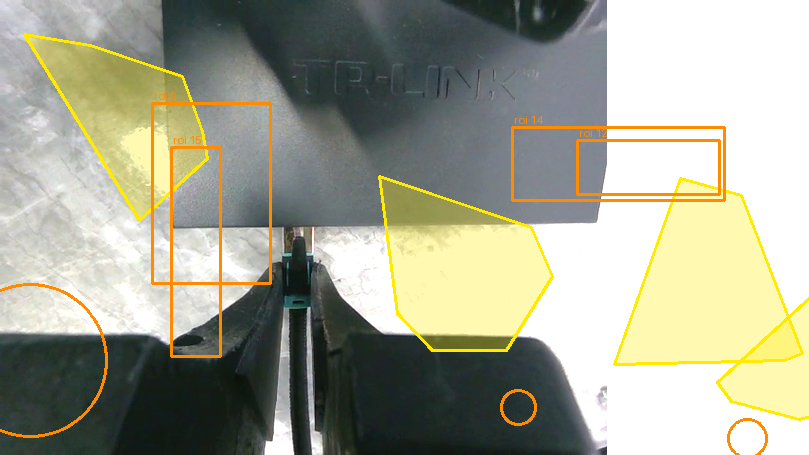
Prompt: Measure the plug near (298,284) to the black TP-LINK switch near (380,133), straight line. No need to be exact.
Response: approx. 61 millimetres

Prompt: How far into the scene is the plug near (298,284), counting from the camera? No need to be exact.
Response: approx. 138 millimetres

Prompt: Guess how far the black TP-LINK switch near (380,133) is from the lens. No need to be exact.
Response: approx. 125 millimetres

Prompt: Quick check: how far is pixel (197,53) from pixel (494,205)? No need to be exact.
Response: approx. 114 millimetres

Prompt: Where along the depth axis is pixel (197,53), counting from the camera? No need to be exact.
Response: approx. 116 millimetres

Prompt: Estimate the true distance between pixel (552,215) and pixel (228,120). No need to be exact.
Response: approx. 122 millimetres

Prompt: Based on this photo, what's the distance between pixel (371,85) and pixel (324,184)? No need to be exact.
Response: approx. 36 millimetres

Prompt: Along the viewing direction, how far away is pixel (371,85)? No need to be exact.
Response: approx. 122 millimetres

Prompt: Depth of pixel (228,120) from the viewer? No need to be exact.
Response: approx. 120 millimetres

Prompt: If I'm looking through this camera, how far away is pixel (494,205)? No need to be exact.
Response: approx. 135 millimetres

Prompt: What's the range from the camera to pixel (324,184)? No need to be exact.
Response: approx. 127 millimetres

